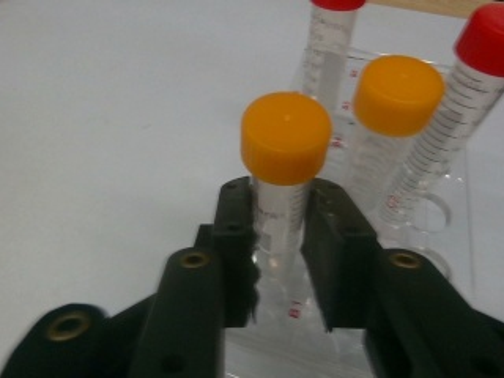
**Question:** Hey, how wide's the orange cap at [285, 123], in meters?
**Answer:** 0.016m

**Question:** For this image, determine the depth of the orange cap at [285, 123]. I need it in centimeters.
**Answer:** 6.4cm

